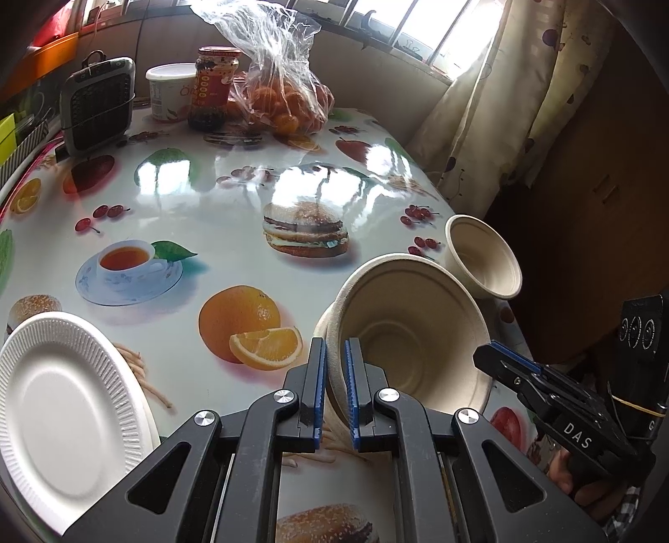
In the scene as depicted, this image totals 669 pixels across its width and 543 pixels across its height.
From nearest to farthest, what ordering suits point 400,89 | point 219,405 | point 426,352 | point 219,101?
1. point 219,405
2. point 426,352
3. point 219,101
4. point 400,89

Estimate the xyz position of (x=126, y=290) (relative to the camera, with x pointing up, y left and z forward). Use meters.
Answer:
(-0.009, 0.168, 0.160)

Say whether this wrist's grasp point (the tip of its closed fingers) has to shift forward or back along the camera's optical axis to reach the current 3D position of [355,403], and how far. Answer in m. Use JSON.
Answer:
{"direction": "back", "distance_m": 0.054}

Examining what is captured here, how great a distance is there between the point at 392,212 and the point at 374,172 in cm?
9.7

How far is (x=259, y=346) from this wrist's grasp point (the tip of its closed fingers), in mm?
77

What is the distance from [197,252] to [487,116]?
62.2cm

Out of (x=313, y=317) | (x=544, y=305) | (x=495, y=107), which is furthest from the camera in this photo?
(x=544, y=305)

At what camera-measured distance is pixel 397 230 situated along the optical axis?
1.073 ft

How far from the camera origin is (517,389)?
0.393ft

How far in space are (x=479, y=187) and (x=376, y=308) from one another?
0.53 meters

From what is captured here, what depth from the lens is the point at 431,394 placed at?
0.17 m

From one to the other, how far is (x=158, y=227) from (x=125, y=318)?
96 mm

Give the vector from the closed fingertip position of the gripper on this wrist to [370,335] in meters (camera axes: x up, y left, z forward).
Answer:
(-0.006, -0.028, 0.054)

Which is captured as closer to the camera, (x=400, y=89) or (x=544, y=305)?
(x=400, y=89)

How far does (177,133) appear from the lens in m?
0.29

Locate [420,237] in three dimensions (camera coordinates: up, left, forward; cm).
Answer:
(5.8, -12.1, 33.6)

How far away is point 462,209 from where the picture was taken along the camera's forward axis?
56.3cm

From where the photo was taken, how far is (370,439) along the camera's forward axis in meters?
0.07

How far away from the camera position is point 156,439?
0.10 metres

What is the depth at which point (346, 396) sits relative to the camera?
0.375ft

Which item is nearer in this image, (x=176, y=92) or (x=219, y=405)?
(x=219, y=405)

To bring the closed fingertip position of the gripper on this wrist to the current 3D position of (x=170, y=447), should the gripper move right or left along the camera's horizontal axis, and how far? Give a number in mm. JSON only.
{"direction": "left", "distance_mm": 46}

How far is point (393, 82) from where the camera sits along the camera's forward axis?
1.782ft

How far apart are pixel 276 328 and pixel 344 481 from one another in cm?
13.2

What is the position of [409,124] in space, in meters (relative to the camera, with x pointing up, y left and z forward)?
(0.485, -0.239, 0.669)

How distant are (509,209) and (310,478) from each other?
106.3 cm

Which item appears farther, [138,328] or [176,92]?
[176,92]
